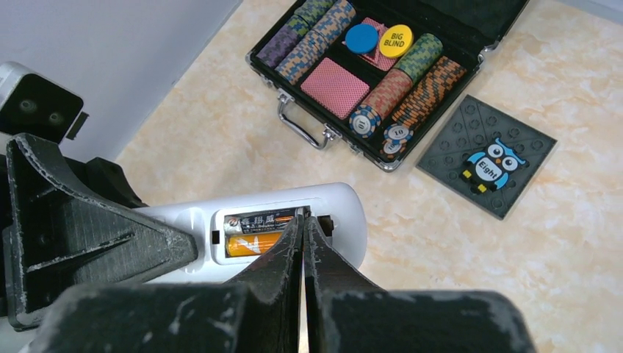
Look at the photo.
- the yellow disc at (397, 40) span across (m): 0.051
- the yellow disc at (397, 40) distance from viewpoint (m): 0.463
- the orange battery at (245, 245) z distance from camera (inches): 6.1
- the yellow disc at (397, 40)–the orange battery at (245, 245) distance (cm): 41.9
